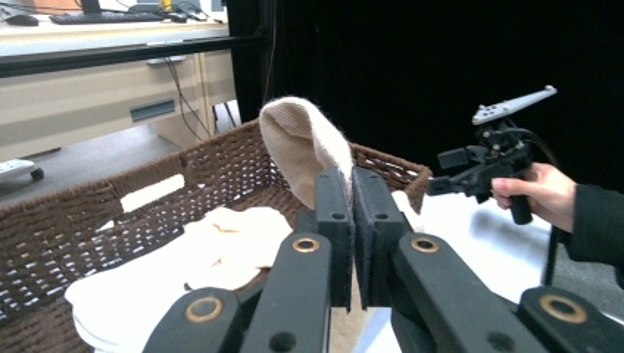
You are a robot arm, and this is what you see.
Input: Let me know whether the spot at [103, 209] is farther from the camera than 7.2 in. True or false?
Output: True.
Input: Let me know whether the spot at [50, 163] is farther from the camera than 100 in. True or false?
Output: False.
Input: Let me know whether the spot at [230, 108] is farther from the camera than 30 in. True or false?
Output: True.
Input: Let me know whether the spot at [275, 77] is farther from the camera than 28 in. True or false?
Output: True.
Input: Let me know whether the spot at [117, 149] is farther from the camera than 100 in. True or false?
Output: False.
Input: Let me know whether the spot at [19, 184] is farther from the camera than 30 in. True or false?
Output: True.
